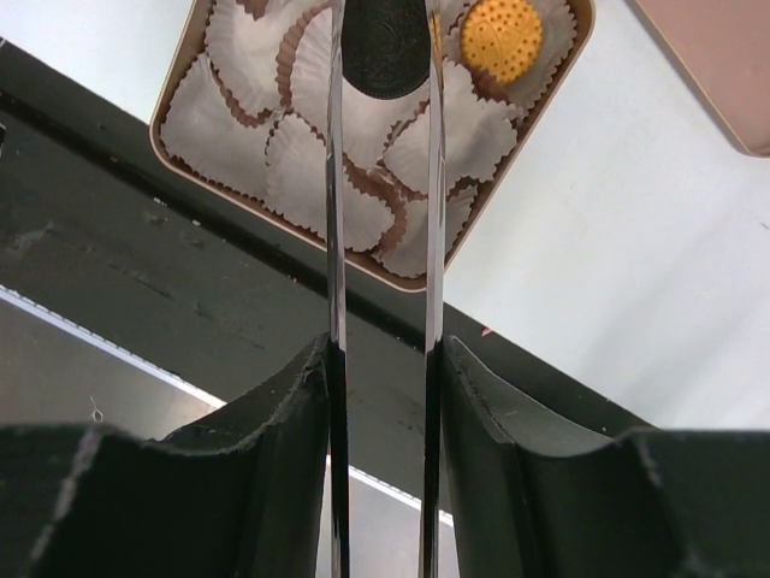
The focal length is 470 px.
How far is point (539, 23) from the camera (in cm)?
26.7
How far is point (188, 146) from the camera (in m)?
0.278
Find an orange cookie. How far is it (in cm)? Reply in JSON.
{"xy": [501, 42], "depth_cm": 27.0}
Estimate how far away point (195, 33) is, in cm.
24.9
